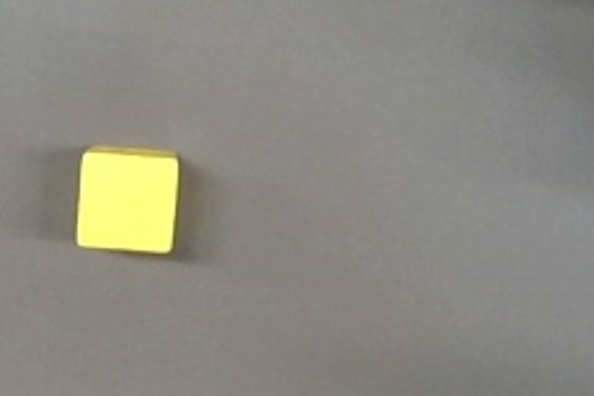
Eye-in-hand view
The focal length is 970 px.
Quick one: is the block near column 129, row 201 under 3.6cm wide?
no
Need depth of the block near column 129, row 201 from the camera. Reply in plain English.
Along the camera's viewing axis, the block near column 129, row 201 is 0.496m out.
